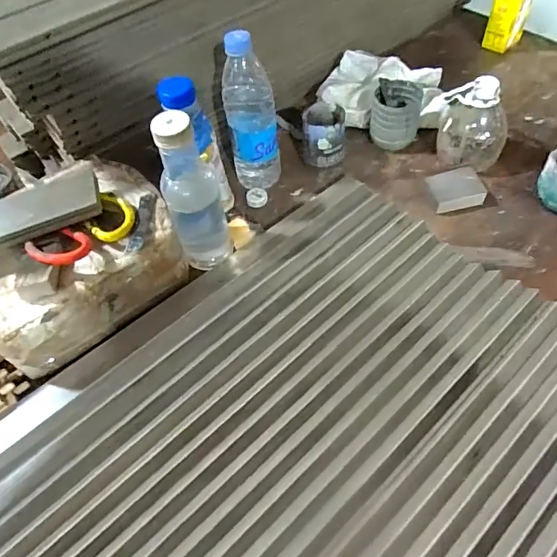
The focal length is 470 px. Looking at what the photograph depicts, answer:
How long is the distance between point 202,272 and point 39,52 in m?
0.296

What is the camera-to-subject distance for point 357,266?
1.767 feet

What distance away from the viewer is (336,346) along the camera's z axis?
1.600 ft

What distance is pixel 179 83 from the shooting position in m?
0.515

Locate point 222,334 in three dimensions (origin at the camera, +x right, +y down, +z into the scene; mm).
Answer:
(-60, 60, 506)

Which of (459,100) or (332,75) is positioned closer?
(459,100)

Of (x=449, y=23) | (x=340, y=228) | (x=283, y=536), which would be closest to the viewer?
(x=283, y=536)

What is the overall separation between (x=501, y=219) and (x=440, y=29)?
0.461 meters

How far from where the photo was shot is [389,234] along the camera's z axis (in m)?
0.558

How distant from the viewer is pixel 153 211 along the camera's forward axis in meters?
0.539

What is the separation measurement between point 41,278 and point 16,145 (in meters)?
0.341

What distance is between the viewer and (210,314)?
51.9 cm

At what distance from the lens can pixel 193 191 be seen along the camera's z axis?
0.516m

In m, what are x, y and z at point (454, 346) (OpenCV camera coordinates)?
(0.177, 0.068, 0.475)

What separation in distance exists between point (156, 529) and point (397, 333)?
0.953ft

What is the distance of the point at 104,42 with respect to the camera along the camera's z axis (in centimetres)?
54.8

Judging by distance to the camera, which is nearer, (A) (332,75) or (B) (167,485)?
(B) (167,485)

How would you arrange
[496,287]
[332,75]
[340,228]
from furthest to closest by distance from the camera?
[332,75]
[340,228]
[496,287]

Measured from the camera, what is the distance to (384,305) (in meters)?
0.509

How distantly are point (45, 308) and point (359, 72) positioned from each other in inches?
22.83

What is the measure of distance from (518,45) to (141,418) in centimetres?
87.4

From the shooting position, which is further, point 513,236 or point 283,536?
point 513,236

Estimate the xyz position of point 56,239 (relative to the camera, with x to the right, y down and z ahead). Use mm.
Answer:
(-243, -43, 519)
